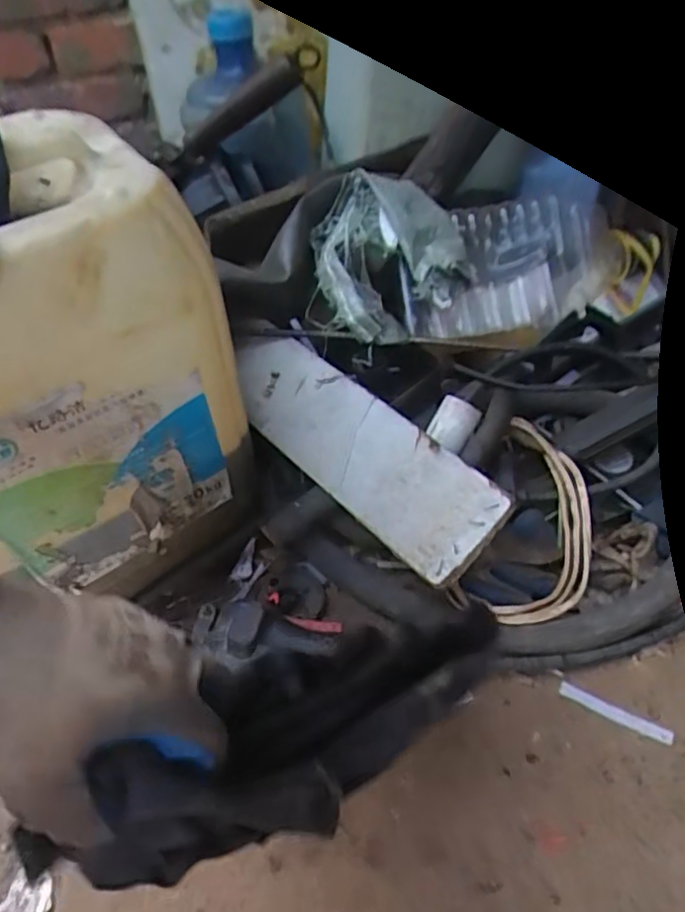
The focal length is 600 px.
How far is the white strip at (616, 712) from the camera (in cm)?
49.6
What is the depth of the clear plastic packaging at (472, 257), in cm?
63.5
